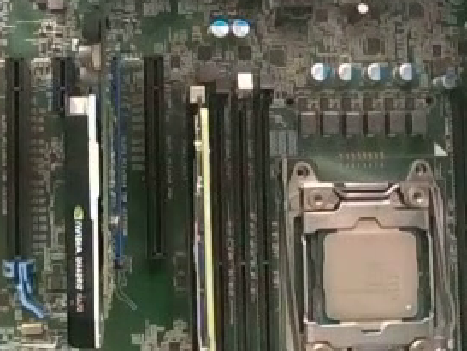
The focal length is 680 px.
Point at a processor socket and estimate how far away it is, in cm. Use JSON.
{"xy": [372, 278], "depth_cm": 30.4}
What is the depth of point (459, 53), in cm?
32.0
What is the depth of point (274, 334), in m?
0.31
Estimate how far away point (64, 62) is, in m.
0.30
